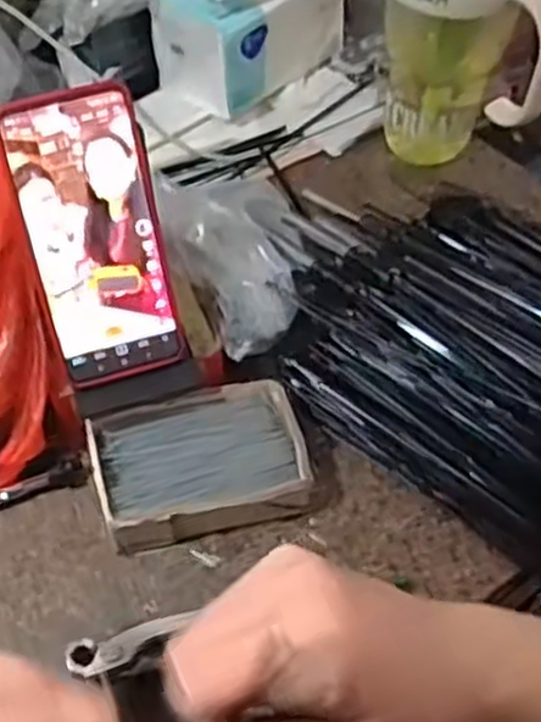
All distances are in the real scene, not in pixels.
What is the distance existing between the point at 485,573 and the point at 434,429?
0.098 meters

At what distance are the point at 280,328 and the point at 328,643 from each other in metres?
0.392

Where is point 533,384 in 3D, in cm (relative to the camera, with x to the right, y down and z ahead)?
(15.8, 1.7, 53.8)

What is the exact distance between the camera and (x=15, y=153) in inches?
18.79

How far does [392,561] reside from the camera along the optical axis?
1.734 feet

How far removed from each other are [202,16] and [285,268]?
0.760ft

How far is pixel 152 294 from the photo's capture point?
526 millimetres

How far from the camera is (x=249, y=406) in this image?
1.873ft

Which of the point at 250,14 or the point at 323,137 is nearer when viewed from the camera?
the point at 250,14

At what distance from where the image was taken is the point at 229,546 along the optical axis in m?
0.531

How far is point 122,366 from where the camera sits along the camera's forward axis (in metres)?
0.536

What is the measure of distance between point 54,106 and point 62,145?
0.80 inches

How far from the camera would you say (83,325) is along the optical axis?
51.7 centimetres

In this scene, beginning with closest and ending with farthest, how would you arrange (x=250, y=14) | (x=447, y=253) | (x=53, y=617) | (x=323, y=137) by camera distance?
(x=53, y=617) < (x=447, y=253) < (x=250, y=14) < (x=323, y=137)

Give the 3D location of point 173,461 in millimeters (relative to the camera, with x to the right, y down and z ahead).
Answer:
(-63, 66, 549)

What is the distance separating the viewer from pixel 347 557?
0.533 metres

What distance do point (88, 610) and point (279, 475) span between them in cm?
14.8

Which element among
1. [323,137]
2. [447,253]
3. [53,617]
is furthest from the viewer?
[323,137]

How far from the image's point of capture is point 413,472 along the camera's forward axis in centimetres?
57.1

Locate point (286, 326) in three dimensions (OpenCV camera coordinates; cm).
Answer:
(1.0, -2.2, 60.8)

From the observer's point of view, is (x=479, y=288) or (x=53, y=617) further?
(x=479, y=288)

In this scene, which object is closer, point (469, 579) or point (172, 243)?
point (469, 579)

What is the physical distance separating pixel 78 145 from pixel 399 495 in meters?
0.291
